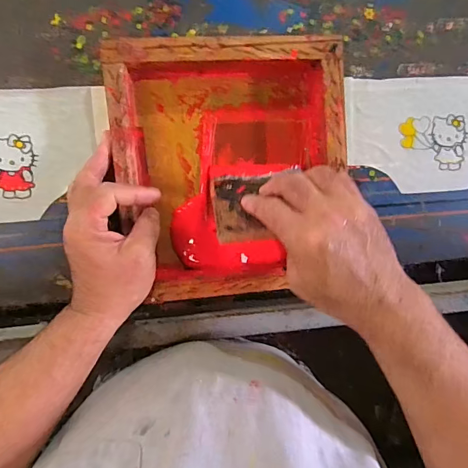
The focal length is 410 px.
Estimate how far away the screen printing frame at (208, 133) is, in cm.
42.8
